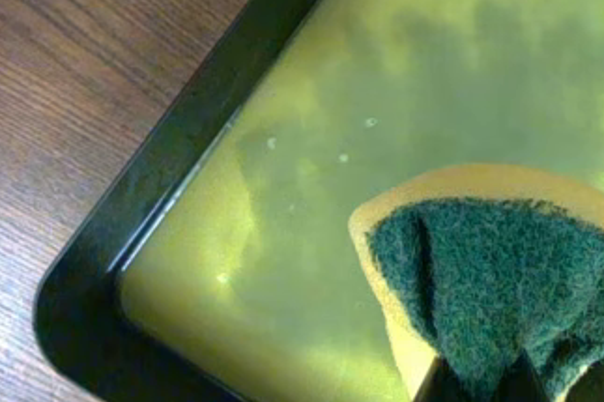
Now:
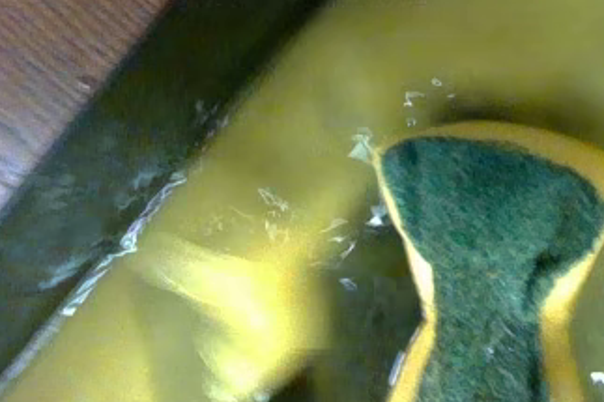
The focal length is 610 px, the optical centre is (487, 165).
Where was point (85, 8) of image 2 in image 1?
out of view
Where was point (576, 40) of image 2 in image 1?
out of view
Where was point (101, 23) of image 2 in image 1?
out of view
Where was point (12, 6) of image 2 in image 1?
out of view
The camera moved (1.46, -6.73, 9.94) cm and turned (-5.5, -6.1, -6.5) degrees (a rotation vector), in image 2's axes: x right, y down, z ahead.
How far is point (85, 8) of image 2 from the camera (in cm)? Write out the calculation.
Match in image 1: out of view, so can't triangulate
Depth ≈ 13.8 cm
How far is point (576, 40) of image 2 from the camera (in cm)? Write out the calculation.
Match in image 1: out of view, so can't triangulate
Depth ≈ 13.6 cm
